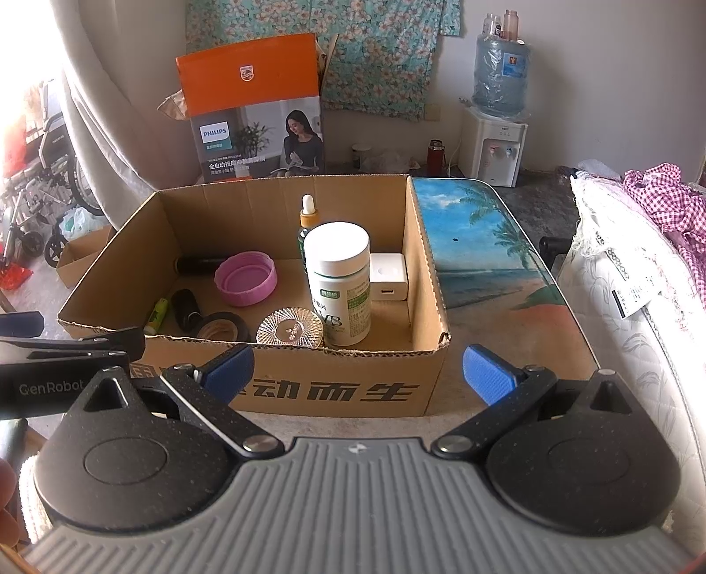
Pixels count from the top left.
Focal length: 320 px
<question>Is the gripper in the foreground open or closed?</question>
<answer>Open</answer>
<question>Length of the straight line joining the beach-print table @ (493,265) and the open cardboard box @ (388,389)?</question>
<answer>26.3 cm.</answer>
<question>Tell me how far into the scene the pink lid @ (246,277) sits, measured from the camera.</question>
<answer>39.0 cm.</answer>
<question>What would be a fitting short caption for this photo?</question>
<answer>Gripper facing a box of small items</answer>
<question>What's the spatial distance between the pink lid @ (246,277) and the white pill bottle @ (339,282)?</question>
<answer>17.7 cm.</answer>
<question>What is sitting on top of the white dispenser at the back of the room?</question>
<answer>A large blue water bottle</answer>
